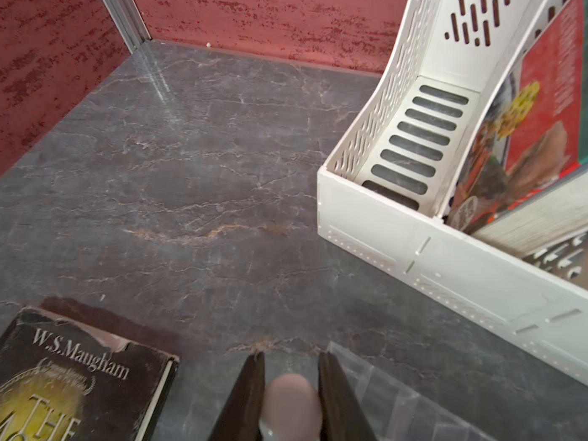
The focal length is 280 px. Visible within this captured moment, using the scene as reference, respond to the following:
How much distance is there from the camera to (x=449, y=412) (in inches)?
7.94

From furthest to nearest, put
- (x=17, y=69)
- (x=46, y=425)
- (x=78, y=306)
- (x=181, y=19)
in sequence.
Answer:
1. (x=181, y=19)
2. (x=17, y=69)
3. (x=78, y=306)
4. (x=46, y=425)

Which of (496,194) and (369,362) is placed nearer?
(496,194)

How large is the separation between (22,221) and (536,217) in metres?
0.47

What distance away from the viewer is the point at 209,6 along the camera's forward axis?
0.43 m

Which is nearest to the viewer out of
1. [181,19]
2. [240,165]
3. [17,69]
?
[240,165]

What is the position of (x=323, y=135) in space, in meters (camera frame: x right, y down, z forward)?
(0.035, -0.096, 0.338)

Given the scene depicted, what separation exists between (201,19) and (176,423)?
51.8 centimetres

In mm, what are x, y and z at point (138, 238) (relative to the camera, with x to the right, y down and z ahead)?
(-160, 16, 288)

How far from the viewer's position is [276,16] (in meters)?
0.41

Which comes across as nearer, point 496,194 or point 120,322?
point 496,194

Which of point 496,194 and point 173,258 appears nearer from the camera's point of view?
point 496,194

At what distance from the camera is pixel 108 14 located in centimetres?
46.6

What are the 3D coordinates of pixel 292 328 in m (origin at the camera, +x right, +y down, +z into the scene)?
(-0.002, 0.082, 0.236)

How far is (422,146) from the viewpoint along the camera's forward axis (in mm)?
312

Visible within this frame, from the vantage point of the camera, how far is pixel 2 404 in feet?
0.67

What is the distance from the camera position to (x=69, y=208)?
312 mm

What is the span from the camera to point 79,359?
0.22 metres

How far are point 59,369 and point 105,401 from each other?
4.8cm

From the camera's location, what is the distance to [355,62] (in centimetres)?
41.9

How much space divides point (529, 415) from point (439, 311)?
0.08 meters

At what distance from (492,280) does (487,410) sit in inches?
3.58

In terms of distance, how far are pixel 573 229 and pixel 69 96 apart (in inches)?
24.93
